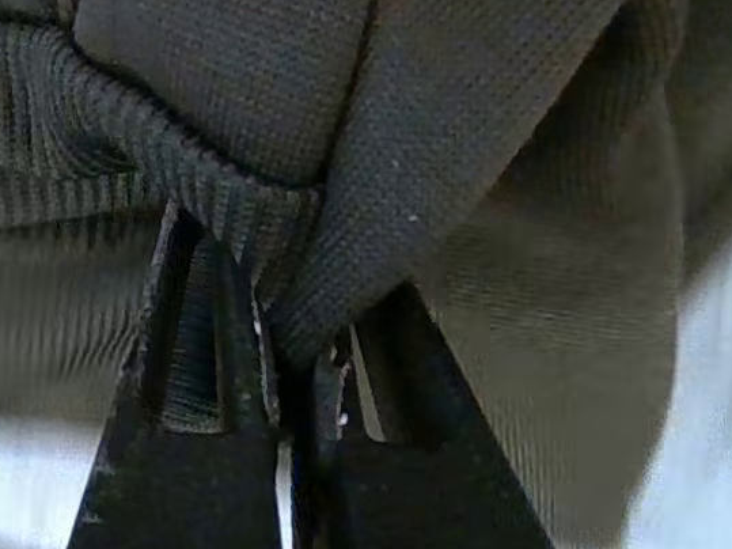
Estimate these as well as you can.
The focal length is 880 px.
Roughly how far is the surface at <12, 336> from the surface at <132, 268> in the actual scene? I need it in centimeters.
I'd say 3 centimeters.
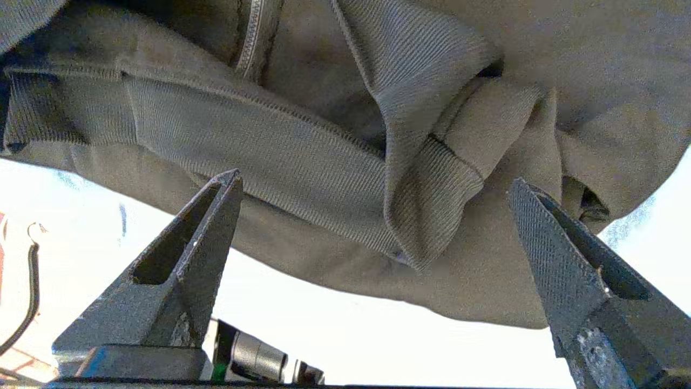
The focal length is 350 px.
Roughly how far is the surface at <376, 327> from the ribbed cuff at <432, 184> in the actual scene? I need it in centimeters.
I'd say 16 centimeters.
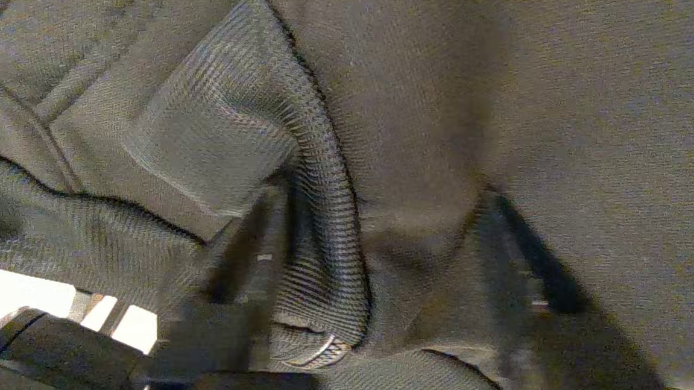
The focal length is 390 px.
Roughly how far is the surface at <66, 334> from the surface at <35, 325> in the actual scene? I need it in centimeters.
I'd say 3 centimeters.
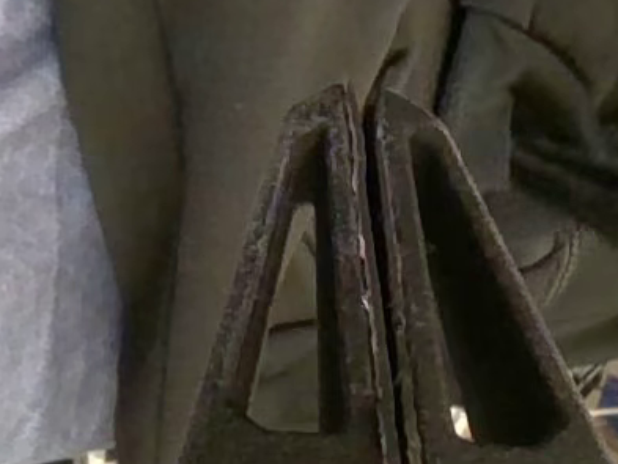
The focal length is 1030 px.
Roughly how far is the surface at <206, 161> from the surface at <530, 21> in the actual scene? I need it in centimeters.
I'd say 15 centimeters.
